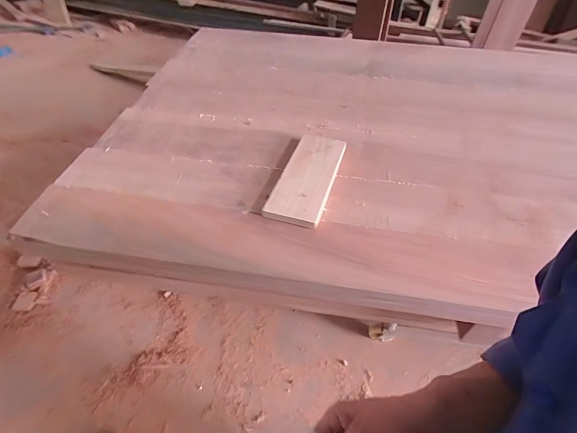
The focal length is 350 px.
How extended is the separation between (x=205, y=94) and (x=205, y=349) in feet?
3.400

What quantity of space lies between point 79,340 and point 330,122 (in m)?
1.393

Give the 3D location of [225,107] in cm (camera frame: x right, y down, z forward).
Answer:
(-19.2, -33.1, 104.9)

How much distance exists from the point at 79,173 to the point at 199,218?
12.66 inches

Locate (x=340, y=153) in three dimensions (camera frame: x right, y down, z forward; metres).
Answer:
(0.132, -0.160, 0.877)

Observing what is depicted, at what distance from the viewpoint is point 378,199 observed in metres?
0.764

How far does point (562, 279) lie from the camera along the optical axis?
267mm

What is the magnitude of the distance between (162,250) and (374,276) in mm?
395

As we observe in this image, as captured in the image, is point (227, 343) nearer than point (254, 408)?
No

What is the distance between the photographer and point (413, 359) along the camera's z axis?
143.8cm

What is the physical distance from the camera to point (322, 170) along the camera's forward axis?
81.8 centimetres

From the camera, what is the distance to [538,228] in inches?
28.52

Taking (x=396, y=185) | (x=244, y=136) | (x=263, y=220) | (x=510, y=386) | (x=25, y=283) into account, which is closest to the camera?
(x=510, y=386)

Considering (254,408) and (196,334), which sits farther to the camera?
(196,334)

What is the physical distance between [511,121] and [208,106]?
0.920 m

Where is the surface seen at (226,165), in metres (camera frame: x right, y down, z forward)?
(-0.148, -0.123, 0.834)

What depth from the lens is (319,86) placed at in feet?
3.495

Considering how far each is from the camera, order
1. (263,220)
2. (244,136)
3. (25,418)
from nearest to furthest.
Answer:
(263,220) → (244,136) → (25,418)

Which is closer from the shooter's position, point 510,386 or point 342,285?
point 510,386

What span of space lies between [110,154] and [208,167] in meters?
0.249

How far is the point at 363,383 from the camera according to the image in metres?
1.407

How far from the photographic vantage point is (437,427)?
326 millimetres

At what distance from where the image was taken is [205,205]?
0.737 metres
